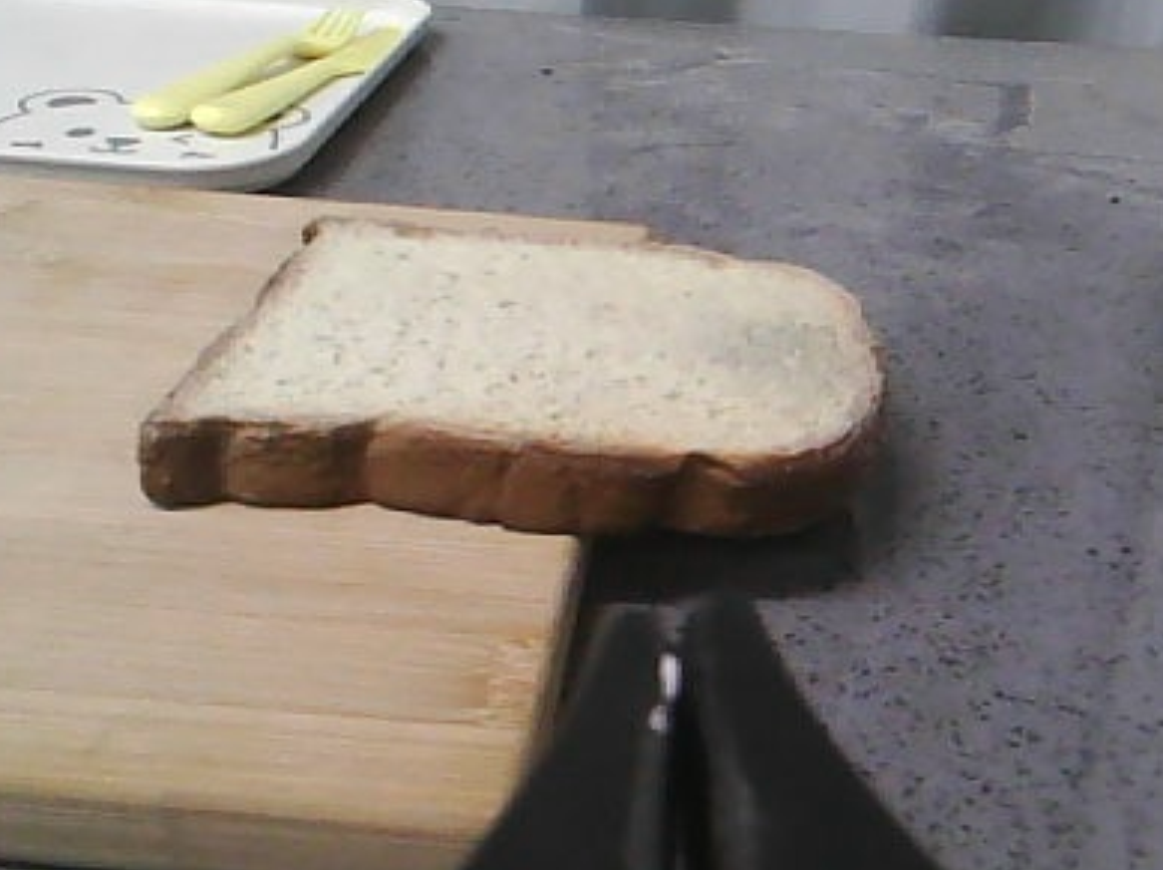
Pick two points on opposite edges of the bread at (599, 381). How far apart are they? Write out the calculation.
True size ≈ 13.6 cm
Opposite edges: (205, 353), (882, 402)
Apparent size = √((882 - 205)² + (402 - 353)²) = 679 px
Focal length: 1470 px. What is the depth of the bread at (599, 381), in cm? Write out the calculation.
Depth = focal length · true size / apparent size = 1470 · 13.6 / 679 = 29.4 cm
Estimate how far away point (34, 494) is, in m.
0.277
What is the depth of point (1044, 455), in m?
0.346
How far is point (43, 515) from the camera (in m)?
0.270
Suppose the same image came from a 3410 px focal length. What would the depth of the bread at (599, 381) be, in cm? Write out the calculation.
Depth = focal length · true size / apparent size = 3410 · 13.6 / 679 = 68.3 cm
